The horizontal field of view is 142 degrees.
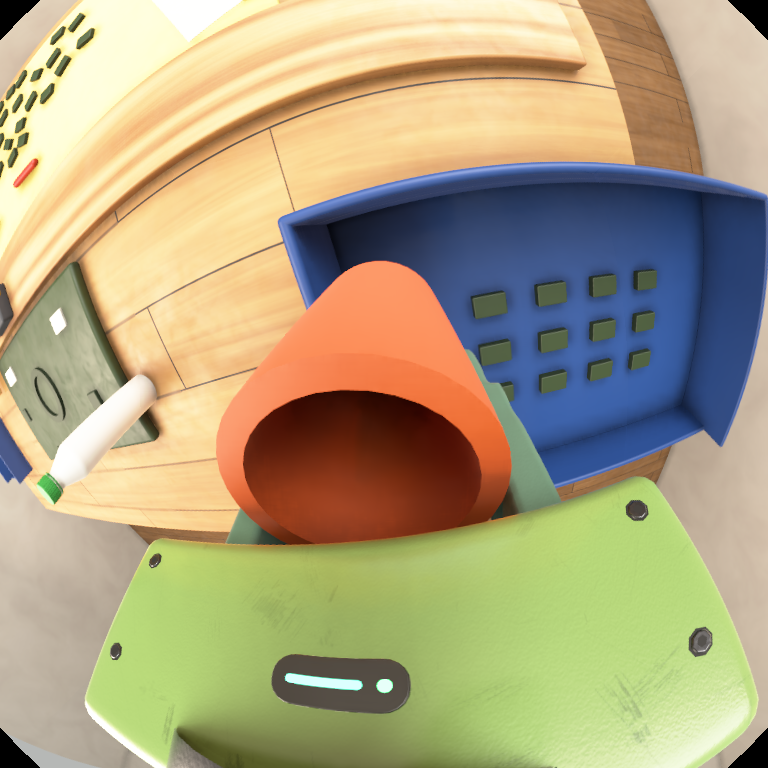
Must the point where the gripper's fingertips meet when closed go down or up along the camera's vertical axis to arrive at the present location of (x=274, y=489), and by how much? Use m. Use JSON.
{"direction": "down", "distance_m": 0.029}

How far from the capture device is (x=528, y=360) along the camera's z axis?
315 mm

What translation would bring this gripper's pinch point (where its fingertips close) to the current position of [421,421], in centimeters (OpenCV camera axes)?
(1.0, 1.6, -3.8)

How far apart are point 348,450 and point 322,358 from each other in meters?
0.064

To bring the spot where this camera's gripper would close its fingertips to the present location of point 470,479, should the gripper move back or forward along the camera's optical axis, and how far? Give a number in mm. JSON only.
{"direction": "back", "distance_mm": 81}

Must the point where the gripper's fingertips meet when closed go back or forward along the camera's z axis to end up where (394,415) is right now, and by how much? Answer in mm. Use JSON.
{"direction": "back", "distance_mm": 25}

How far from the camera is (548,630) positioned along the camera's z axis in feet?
0.085

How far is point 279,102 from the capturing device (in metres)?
0.185

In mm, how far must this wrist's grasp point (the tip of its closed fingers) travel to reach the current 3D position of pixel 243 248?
232

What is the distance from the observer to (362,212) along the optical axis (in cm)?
23.1

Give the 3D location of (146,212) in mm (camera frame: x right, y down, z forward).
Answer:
(-269, -195, 241)

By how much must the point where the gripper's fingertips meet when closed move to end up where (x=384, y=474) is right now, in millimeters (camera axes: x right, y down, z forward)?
(-3, 31, -52)

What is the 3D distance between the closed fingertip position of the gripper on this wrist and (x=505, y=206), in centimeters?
21.5

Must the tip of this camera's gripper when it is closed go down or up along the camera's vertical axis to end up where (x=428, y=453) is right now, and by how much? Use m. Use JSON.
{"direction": "down", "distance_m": 0.024}

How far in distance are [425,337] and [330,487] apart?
5.4 cm

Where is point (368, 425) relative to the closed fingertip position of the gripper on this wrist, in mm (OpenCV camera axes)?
(-9, 19, -29)

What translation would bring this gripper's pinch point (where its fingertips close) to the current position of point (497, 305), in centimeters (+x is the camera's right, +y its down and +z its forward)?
(10.6, -7.2, 13.1)

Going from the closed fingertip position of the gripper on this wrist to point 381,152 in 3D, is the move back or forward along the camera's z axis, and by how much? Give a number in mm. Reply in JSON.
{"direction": "forward", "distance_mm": 80}

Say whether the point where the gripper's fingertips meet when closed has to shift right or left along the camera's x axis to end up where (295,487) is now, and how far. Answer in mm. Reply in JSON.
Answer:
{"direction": "left", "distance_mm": 27}

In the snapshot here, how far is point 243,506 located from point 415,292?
0.248 feet
